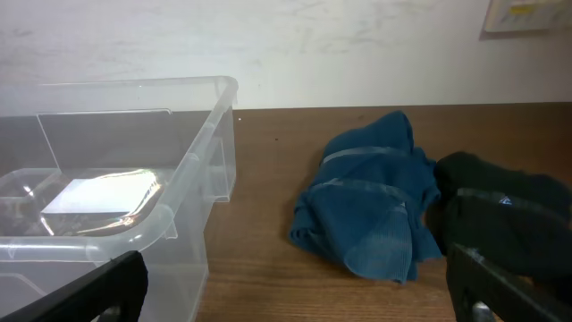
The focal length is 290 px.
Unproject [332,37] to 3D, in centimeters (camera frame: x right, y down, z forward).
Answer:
(9.1, -22.6, 53.3)

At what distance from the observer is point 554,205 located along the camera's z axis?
0.297 metres

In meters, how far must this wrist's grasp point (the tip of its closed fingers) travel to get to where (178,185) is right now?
0.113

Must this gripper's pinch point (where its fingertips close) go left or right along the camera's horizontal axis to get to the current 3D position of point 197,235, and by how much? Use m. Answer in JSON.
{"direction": "left", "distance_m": 0.076}

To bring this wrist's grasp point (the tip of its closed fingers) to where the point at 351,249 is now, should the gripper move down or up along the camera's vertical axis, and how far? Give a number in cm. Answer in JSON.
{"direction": "down", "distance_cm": 4.2}

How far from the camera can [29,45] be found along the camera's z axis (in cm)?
56.5

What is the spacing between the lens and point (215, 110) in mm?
277

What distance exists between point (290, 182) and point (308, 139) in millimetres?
121

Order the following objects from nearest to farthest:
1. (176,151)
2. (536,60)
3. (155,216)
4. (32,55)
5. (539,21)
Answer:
(155,216), (176,151), (539,21), (536,60), (32,55)

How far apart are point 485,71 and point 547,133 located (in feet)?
0.508

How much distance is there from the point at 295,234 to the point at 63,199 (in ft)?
1.050

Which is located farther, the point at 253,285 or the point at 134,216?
the point at 134,216

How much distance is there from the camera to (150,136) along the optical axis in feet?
1.350

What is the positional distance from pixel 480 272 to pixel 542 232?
0.275 m

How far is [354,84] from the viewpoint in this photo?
579mm

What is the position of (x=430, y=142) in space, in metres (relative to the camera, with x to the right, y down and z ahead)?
(0.240, -0.028, 0.471)

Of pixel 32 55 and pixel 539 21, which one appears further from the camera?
pixel 32 55

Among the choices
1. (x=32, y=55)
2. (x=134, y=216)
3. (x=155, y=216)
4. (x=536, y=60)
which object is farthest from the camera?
(x=32, y=55)

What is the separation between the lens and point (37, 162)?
1.452 feet

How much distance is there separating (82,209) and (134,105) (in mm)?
149

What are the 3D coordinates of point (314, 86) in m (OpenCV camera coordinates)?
(0.062, -0.148, 0.585)

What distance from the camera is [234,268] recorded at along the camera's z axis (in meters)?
0.287

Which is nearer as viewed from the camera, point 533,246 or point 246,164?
point 533,246

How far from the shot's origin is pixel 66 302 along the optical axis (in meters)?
0.061

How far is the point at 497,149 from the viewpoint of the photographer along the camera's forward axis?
44.5 cm

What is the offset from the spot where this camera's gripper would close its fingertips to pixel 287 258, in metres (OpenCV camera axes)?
(0.004, 0.066, 0.200)

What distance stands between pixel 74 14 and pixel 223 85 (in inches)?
15.59
